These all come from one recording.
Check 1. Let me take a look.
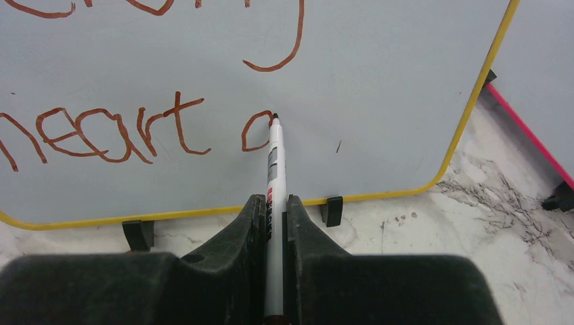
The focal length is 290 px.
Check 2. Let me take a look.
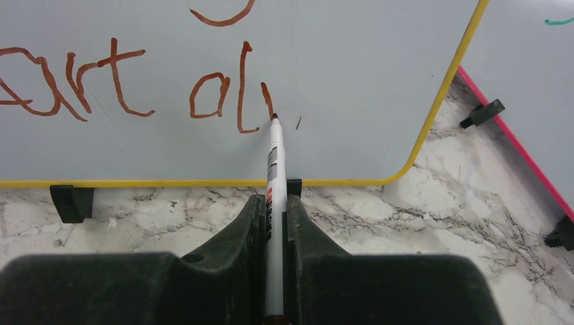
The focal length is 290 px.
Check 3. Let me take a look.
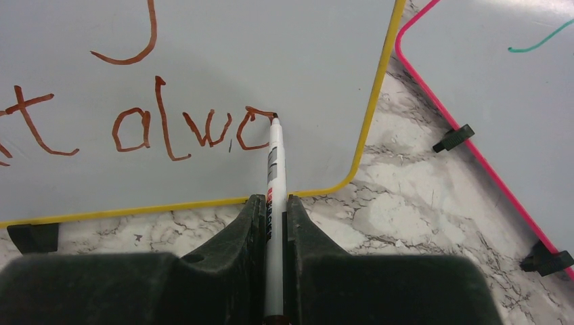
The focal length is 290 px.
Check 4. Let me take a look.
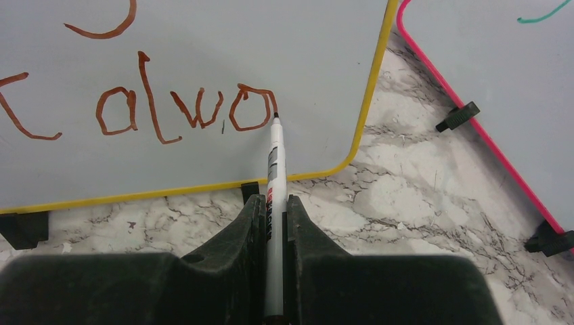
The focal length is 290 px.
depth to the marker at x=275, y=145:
6.8 inches
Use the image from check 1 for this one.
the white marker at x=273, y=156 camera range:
6.4 inches
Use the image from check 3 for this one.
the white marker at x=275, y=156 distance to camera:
6.4 inches
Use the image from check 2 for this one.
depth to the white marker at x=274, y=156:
6.5 inches
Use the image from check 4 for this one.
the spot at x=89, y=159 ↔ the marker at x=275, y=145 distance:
4.8 inches
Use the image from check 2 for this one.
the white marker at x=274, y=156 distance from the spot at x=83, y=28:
4.7 inches
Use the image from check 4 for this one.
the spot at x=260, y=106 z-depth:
7.4 inches
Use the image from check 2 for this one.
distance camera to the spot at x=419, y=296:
1.2 inches
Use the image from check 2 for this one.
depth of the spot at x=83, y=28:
5.9 inches
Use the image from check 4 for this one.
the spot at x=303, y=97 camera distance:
7.5 inches
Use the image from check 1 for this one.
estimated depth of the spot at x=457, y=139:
9.3 inches
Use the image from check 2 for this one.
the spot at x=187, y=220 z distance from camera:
9.4 inches
